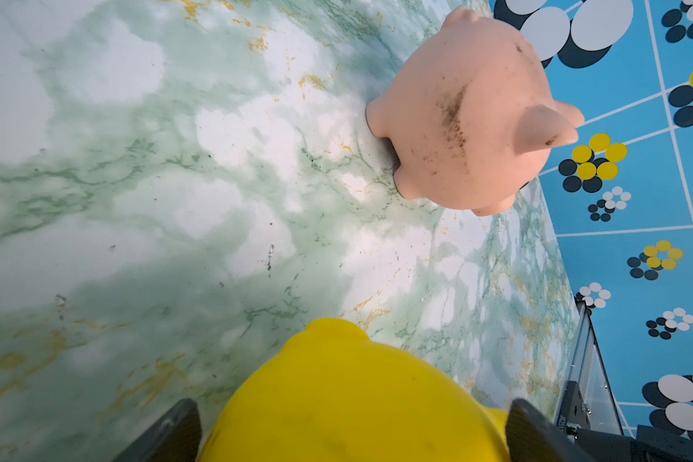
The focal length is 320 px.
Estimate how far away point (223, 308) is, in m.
0.13
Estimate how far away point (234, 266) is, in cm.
13.3
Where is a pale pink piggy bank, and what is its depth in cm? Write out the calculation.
Position in the image: (472, 122)
Opposite edges: (407, 60), (528, 181)
Size in the image = √((528 - 407)² + (181 - 60)²) = 171 px
Physical size ≈ 10.0 cm
Depth = focal length · physical size / size in the image = 320 · 10.0 / 171 = 18.7 cm
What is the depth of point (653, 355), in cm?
57.5
